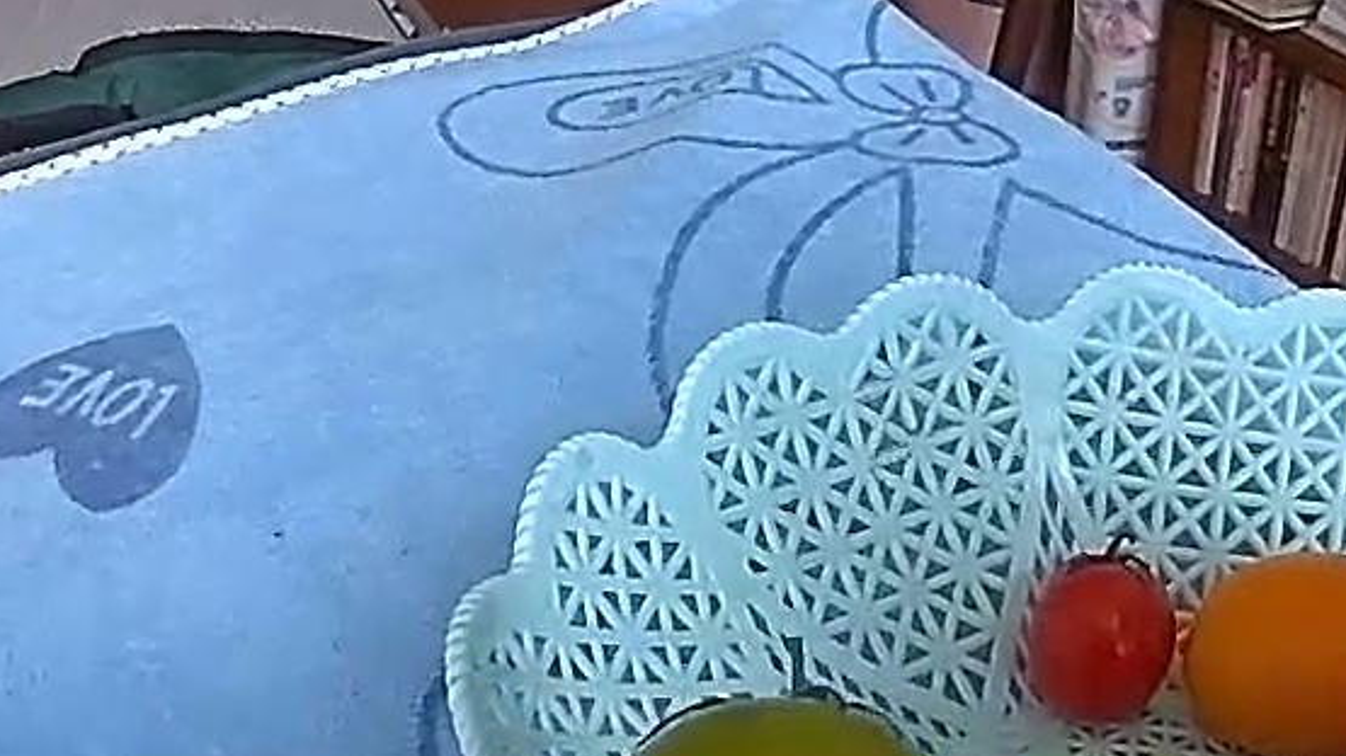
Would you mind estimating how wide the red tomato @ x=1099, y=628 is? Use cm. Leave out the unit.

2.5

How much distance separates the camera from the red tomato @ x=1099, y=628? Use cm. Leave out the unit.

24.1

